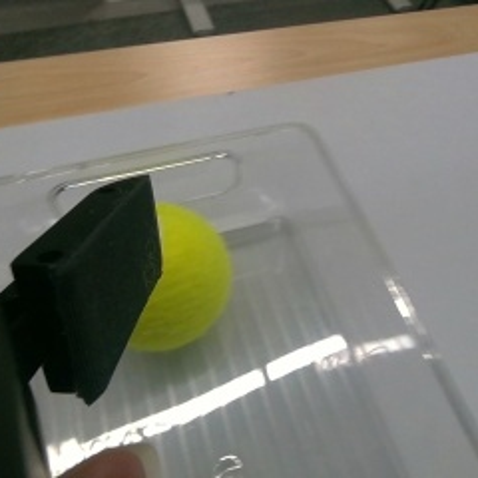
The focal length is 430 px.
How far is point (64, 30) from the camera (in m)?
1.363
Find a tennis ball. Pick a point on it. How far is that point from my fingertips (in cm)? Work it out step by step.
Where the fingertips would meet: pixel (317, 220), depth: about 10.8 cm
Tennis ball: pixel (188, 299), depth: about 17.9 cm
Ahead = object depth - fingertip depth = 17.9 - 10.8 = 7.1 cm
Right of the fingertips: about -5.0 cm
Down from the fingertips: about 3.0 cm
Total distance = sqrt(ahead^2 + right^2 + down^2) = sqrt(7.1^2 + (-5.0)^2 + 3.0^2) = 9.2 cm
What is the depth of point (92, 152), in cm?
28.2
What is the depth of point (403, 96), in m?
0.351
